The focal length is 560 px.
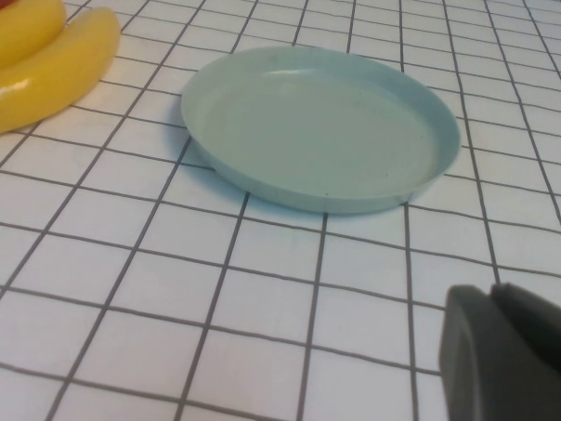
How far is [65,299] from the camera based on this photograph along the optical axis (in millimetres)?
278

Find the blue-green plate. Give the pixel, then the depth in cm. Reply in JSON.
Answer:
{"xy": [319, 124], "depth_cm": 41.3}

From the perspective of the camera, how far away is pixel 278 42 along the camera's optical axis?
520 millimetres

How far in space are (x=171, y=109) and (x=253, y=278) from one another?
0.173 meters

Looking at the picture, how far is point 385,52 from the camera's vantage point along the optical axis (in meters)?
0.526

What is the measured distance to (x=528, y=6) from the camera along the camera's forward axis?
0.657 metres

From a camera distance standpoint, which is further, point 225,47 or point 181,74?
point 225,47

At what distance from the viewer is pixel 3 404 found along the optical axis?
232mm

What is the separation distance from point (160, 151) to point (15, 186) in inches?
3.56

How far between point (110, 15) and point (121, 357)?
0.970ft

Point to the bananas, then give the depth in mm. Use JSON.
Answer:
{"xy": [45, 69], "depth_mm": 370}

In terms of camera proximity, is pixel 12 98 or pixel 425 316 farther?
pixel 12 98

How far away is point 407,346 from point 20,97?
0.275 meters

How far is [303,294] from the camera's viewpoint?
296 millimetres

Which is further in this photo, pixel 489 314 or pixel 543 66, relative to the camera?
pixel 543 66

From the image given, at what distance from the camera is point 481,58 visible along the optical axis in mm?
537

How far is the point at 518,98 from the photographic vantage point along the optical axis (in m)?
0.484

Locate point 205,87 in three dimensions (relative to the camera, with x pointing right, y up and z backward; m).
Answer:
(-0.055, 0.090, -0.415)

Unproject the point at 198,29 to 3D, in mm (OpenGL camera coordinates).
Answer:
(-75, 166, -522)
